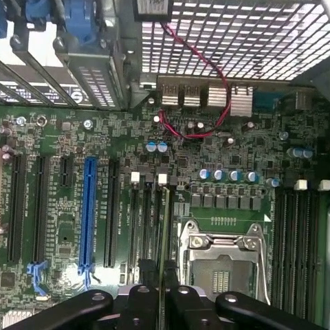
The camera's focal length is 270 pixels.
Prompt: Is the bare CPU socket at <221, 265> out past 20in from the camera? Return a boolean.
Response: False

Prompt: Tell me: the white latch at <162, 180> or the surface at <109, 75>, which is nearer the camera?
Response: surface at <109, 75>

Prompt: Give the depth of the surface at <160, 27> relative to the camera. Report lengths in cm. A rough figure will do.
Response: 13

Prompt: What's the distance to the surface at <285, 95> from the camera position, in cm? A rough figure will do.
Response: 24

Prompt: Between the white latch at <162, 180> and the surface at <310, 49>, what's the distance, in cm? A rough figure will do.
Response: 13

